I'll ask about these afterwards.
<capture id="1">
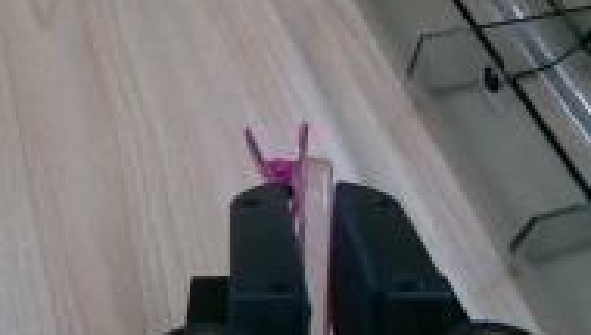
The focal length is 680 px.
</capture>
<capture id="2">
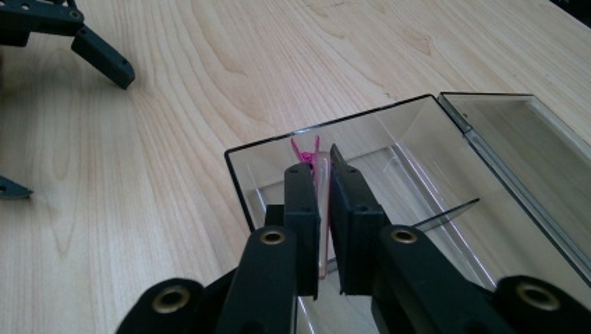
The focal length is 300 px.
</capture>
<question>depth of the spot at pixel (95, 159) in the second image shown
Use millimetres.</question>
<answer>189 mm</answer>
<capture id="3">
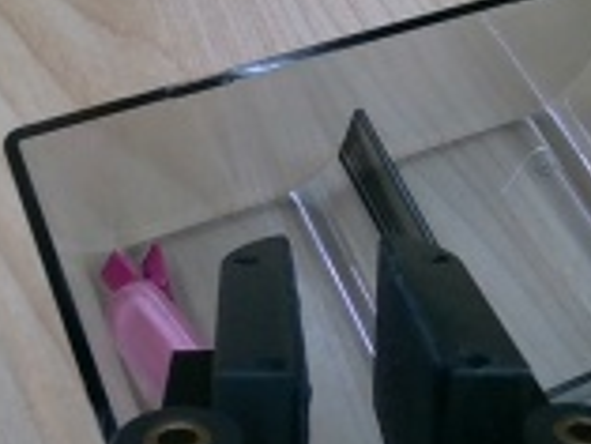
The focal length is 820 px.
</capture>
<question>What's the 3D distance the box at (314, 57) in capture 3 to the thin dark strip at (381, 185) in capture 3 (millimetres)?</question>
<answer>35 mm</answer>
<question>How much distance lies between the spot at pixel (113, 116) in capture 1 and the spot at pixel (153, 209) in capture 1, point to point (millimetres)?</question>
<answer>34 mm</answer>
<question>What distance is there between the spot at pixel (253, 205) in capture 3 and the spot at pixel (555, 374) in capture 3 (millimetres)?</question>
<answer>69 mm</answer>
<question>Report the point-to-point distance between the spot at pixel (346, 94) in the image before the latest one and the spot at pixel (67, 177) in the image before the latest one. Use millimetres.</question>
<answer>195 mm</answer>
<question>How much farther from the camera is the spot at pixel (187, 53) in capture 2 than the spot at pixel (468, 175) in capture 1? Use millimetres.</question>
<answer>52 mm</answer>
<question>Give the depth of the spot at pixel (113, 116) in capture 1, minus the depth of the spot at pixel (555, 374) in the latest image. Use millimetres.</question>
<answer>28 mm</answer>
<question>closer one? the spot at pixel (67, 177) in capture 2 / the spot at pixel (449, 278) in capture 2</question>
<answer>The spot at pixel (449, 278) in capture 2</answer>
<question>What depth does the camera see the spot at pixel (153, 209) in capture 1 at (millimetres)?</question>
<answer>174 mm</answer>
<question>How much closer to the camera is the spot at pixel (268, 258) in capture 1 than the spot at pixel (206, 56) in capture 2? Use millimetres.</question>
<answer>164 mm</answer>
